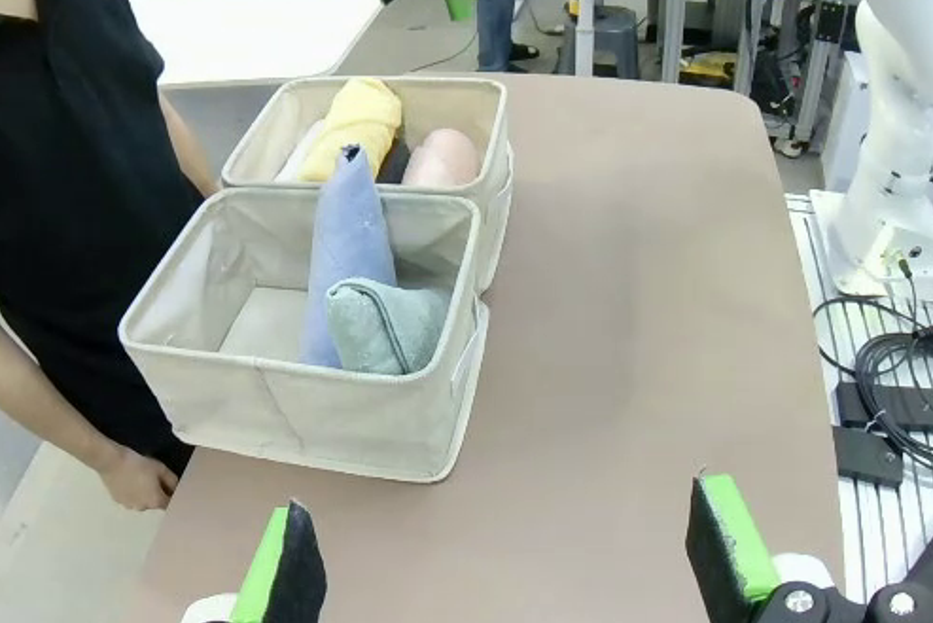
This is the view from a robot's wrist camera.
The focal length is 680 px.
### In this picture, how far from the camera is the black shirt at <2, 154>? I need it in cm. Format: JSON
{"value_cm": 53.2}

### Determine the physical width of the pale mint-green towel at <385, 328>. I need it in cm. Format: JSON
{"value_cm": 6.4}

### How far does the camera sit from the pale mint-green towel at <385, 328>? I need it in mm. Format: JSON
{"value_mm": 486}

